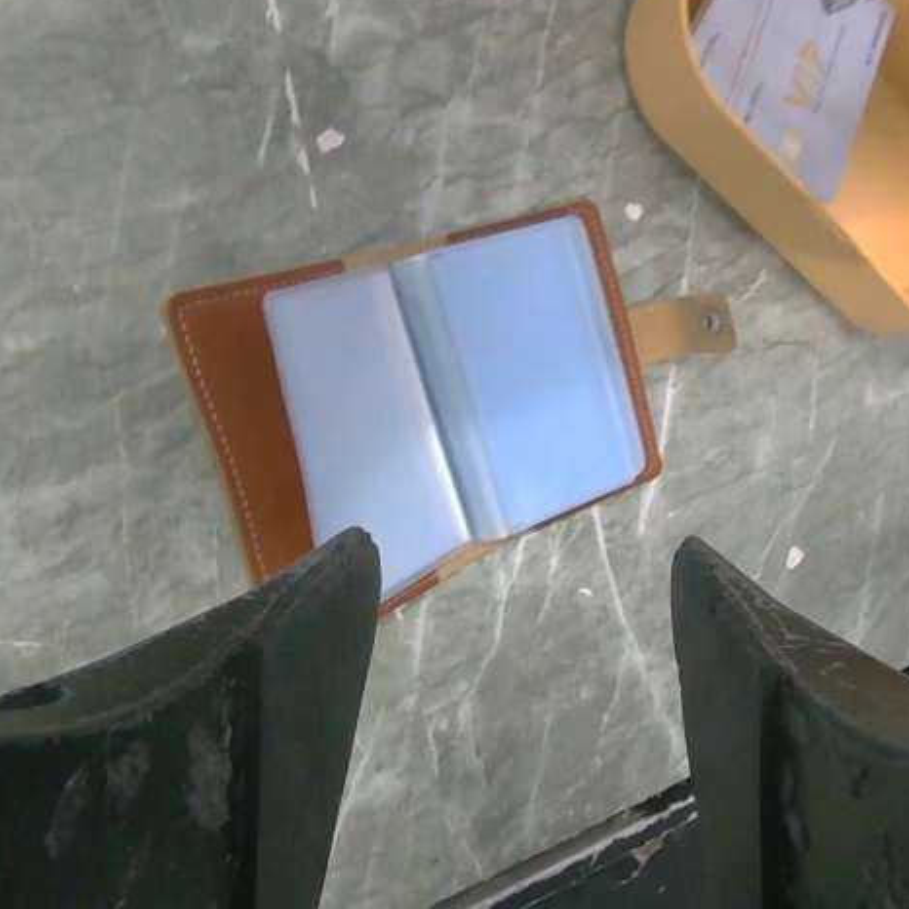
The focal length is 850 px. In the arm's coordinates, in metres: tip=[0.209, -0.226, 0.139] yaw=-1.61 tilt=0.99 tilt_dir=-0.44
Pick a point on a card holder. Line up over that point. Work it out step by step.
Card holder: at (412, 373)
Going straight down, the gripper lands at: (355, 503)
Offset right in the picture ≈ 0.022 m
Offset up in the picture ≈ 0.039 m
Picture right, in the arm's axes = (cos(yaw), sin(yaw)) = (cos(-1.61), sin(-1.61)) = (-0.039, -0.999)
Picture up, in the arm's axes = (-sin(yaw), cos(yaw)) = (0.999, -0.039)
Move = offset right × picture right + offset up × picture up = 0.022 × (-0.039, -0.999) + 0.039 × (0.999, -0.039) = (0.038, -0.023) m
Goal = tip + move = (0.209, -0.226) + (0.038, -0.023) = (0.247, -0.249) m
Length of the move = √(0.038² + (-0.023)²) = 0.044 m
Lined up to begin with (within 0.02 m)? 0.044 ≥ 0.02, so no
